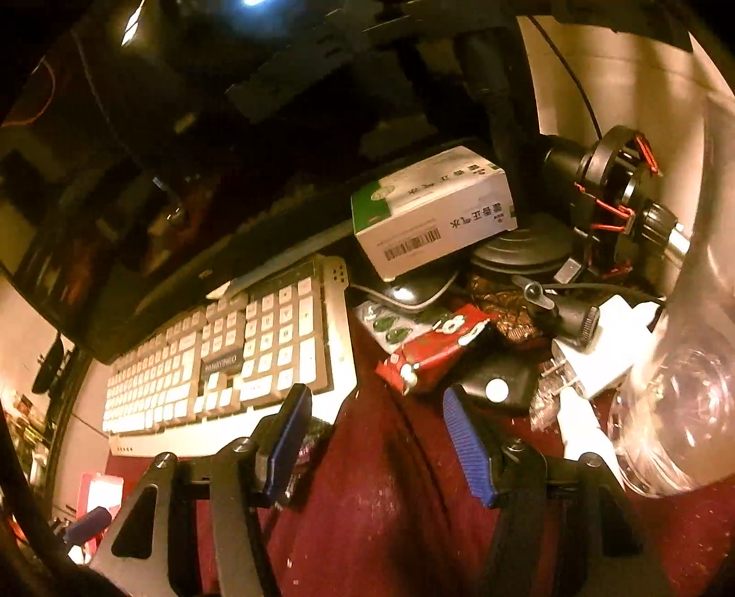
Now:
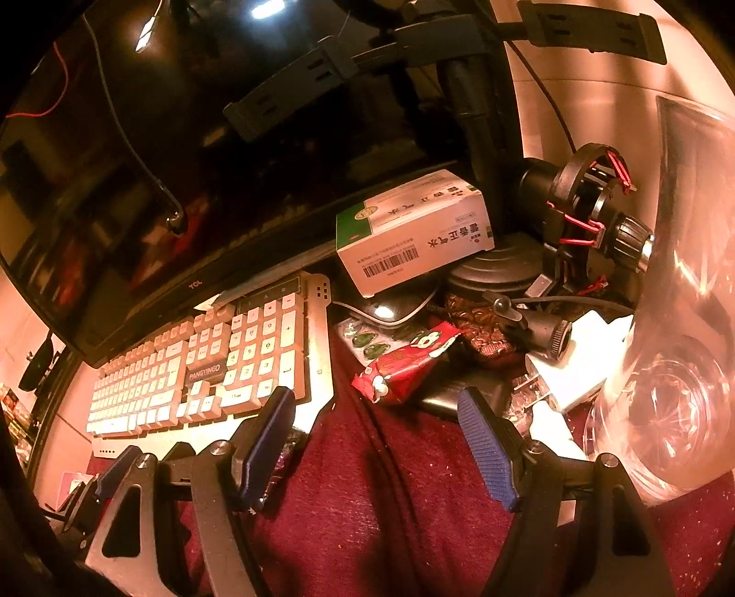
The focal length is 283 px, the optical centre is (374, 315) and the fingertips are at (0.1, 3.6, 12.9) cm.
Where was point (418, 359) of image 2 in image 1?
[446, 347]
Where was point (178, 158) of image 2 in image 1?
[177, 147]
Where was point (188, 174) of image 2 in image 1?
[190, 163]
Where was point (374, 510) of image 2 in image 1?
[403, 500]
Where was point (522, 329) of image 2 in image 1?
[553, 316]
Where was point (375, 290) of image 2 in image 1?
[395, 273]
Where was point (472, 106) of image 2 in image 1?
[491, 82]
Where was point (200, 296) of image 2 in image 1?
[211, 284]
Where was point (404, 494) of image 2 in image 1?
[433, 483]
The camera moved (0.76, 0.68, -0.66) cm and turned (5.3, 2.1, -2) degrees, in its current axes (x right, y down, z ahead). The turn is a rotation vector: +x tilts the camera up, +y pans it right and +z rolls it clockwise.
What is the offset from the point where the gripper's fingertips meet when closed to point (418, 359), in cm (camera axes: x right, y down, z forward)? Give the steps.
In image 1: (446, 347)
Lens distortion: small
With the camera's turn undone = (446, 347) rotated by (-5.3, -2.1, 2) degrees = (434, 376)
Parallax in y = 376 − 359 = 17 px
Pixels from centre = 376 − 315 = 61 px
Depth = (focal length × move down − pixels from centre × move ahead) ÷ parallax = (283 × 0.68 − 61 × (-0.66)) ÷ 17 = (192.44 − (-40.26)) ÷ 17 = 232.7 ÷ 17 = 13.7 cm
Right of the camera = (x − centre x) × depth ÷ focal length = (418 − 374) × 13.7 ÷ 283 = 2.1 cm
Down from the camera = (y − centre y) × depth ÷ focal length = (359 − 315) × 13.7 ÷ 283 = 2.1 cm
From the fingertips = (right, down, depth) − fingertips = (2.1, 2.1, 13.7) − (0.1, 3.6, 12.9) = (2.0, -1.5, 0.8) cm
Between the fingers? maybe
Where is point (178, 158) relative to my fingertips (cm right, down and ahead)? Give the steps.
In image 1: (177, 147)
Lens distortion: too large to triangulate
Depth by eye ≈ 17.3 cm
Right of the camera ≈ -17.1 cm
Down from the camera ≈ -13.7 cm
From the fingertips = (right, down, depth) − fingertips = (-17.1, -13.7, 17.3) − (0.1, 3.6, 12.9) = (-17.2, -17.3, 4.4) cm
Between the fingers? no
